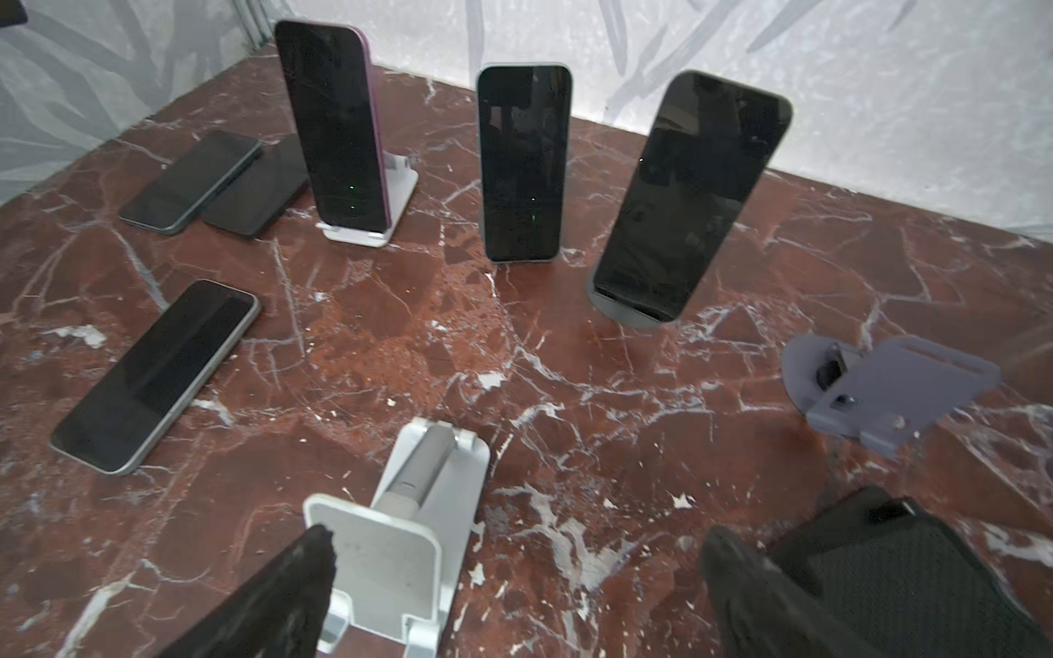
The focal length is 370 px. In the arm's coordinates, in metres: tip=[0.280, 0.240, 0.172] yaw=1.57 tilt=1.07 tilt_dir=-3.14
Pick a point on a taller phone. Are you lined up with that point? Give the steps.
Taller phone: at (323, 53)
Where the gripper would land if it went straight down: (512, 579)
Error right in the image: about -0.134 m
Error up in the image: about 0.300 m
Image right, in the arm's axes = (cos(yaw), sin(yaw)) = (cos(1.57), sin(1.57)) = (0.001, 1.000)
Image up, in the arm's axes = (-sin(yaw), cos(yaw)) = (-1.000, 0.001)
Move = error right * image right + error up * image up = -0.134 * (0.001, 1.000) + 0.300 * (-1.000, 0.001) = (-0.300, -0.134) m
Target = tip + move = (0.280, 0.240) + (-0.300, -0.134) = (-0.020, 0.106) m
Distance to move = sqrt((-0.300)^2 + (-0.134)^2) = 0.329 m
Lined up (within 0.02 m)? 0.329 >= 0.02, so no
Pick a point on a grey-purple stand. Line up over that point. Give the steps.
Grey-purple stand: at (894, 391)
Where the gripper would land if it went straight down: (512, 579)
Error right in the image: about 0.247 m
Error up in the image: about 0.092 m
Image right, in the arm's axes = (cos(yaw), sin(yaw)) = (cos(1.57), sin(1.57)) = (0.001, 1.000)
Image up, in the arm's axes = (-sin(yaw), cos(yaw)) = (-1.000, 0.001)
Move = error right * image right + error up * image up = 0.247 * (0.001, 1.000) + 0.092 * (-1.000, 0.001) = (-0.092, 0.247) m
Target = tip + move = (0.280, 0.240) + (-0.092, 0.247) = (0.188, 0.487) m
Distance to move = sqrt((-0.092)^2 + 0.247^2) = 0.264 m
Already lined up (within 0.02 m)? 0.264 >= 0.02, so no
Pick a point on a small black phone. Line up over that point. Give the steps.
Small black phone: at (126, 412)
Where the gripper would land if it went straight down: (512, 579)
Error right in the image: about -0.280 m
Error up in the image: about 0.099 m
Image right, in the arm's axes = (cos(yaw), sin(yaw)) = (cos(1.57), sin(1.57)) = (0.001, 1.000)
Image up, in the arm's axes = (-sin(yaw), cos(yaw)) = (-1.000, 0.001)
Move = error right * image right + error up * image up = -0.280 * (0.001, 1.000) + 0.099 * (-1.000, 0.001) = (-0.099, -0.280) m
Target = tip + move = (0.280, 0.240) + (-0.099, -0.280) = (0.181, -0.040) m
Distance to move = sqrt((-0.099)^2 + (-0.280)^2) = 0.297 m
Already lined up (within 0.02 m)? 0.297 >= 0.02, so no
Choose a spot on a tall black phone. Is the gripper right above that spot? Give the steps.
Tall black phone: at (722, 124)
Where the gripper would land if it went straight down: (512, 579)
Error right in the image: about 0.126 m
Error up in the image: about 0.205 m
Image right, in the arm's axes = (cos(yaw), sin(yaw)) = (cos(1.57), sin(1.57)) = (0.001, 1.000)
Image up, in the arm's axes = (-sin(yaw), cos(yaw)) = (-1.000, 0.001)
Move = error right * image right + error up * image up = 0.126 * (0.001, 1.000) + 0.205 * (-1.000, 0.001) = (-0.205, 0.126) m
Target = tip + move = (0.280, 0.240) + (-0.205, 0.126) = (0.075, 0.366) m
Distance to move = sqrt((-0.205)^2 + 0.126^2) = 0.241 m
Lined up (within 0.02 m)? 0.241 >= 0.02, so no
